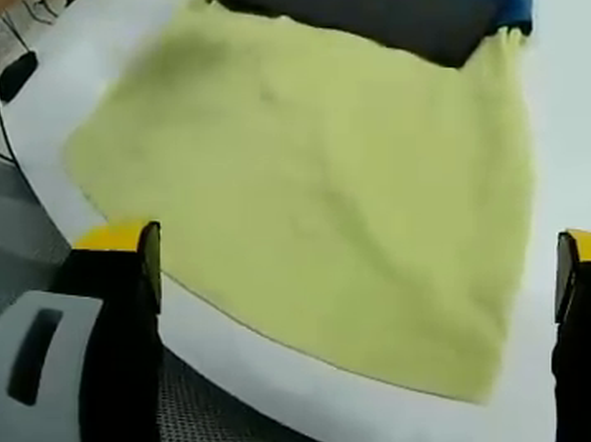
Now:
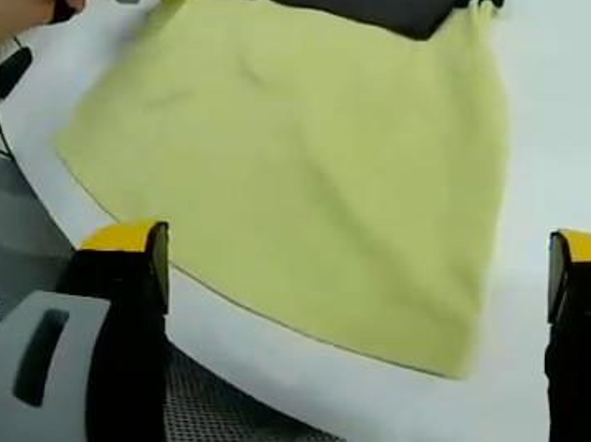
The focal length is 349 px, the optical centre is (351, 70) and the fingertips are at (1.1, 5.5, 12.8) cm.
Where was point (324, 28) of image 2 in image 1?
[350, 51]
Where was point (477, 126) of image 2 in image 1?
[505, 156]
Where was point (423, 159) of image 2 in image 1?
[449, 188]
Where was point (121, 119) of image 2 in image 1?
[131, 133]
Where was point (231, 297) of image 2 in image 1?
[241, 319]
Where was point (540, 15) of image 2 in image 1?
[564, 41]
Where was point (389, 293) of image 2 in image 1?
[407, 316]
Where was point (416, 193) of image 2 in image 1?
[441, 221]
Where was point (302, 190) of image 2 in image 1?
[321, 212]
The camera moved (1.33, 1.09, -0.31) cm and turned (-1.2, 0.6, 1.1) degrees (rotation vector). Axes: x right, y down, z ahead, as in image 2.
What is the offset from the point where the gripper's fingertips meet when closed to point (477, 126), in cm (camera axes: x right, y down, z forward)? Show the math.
In image 1: (505, 156)
Lens distortion: too large to triangulate
Depth ≈ 18.6 cm
Right of the camera ≈ 7.1 cm
Down from the camera ≈ 3.1 cm
Offset = (right, down, depth) − fingertips = (7.1, 3.1, 18.6) − (1.1, 5.5, 12.8) = (6.0, -2.4, 5.8) cm
Between the fingers? no
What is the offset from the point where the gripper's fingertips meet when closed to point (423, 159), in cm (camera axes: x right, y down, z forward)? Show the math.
In image 1: (449, 188)
Lens distortion: too large to triangulate
Depth ≈ 18.0 cm
Right of the camera ≈ 3.9 cm
Down from the camera ≈ 4.8 cm
Offset = (right, down, depth) − fingertips = (3.9, 4.8, 18.0) − (1.1, 5.5, 12.8) = (2.8, -0.7, 5.2) cm
Between the fingers? no
